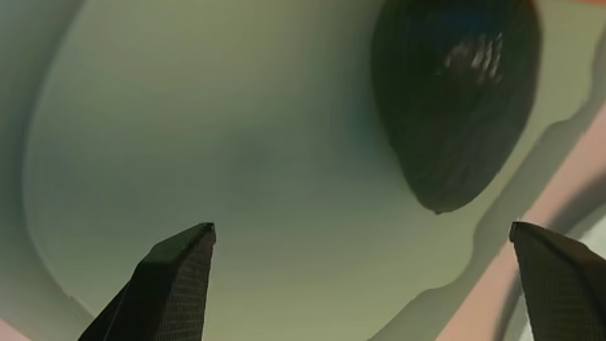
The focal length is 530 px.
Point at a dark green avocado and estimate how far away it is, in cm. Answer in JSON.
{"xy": [455, 46], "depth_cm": 17.9}
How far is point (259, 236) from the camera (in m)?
0.200
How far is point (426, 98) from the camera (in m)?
0.187
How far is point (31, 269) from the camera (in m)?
0.176
